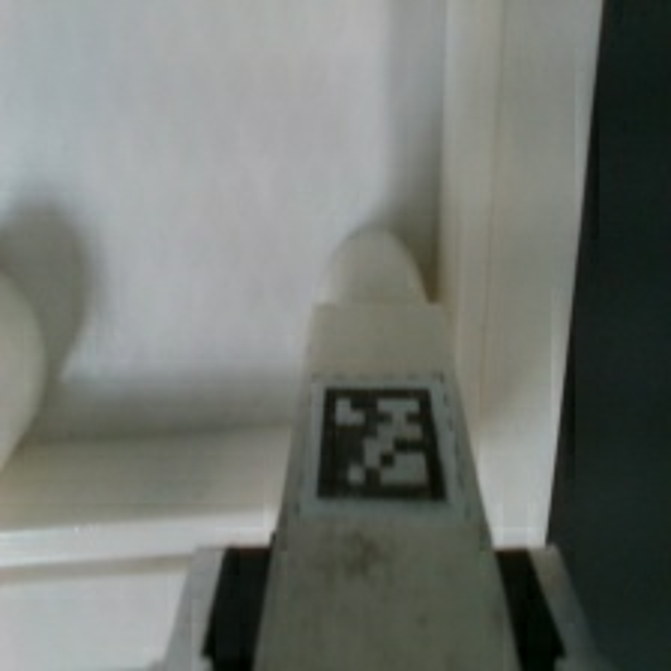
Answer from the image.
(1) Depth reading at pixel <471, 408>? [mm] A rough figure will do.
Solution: 119 mm
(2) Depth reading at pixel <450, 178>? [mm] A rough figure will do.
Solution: 118 mm
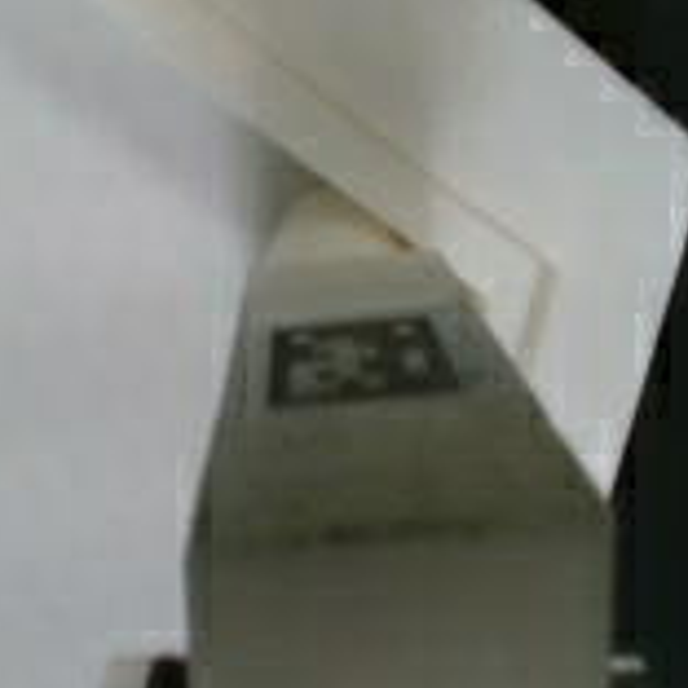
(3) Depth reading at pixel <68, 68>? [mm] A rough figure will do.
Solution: 127 mm
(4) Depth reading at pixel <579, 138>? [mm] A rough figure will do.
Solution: 116 mm
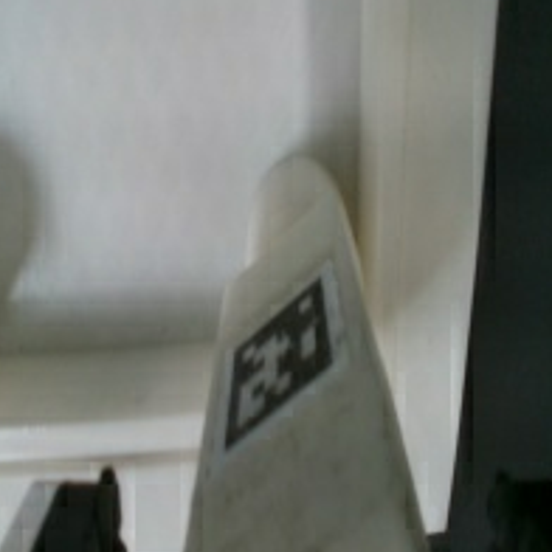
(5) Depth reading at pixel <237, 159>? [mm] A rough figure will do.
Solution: 136 mm
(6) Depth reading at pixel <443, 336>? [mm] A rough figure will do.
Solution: 123 mm
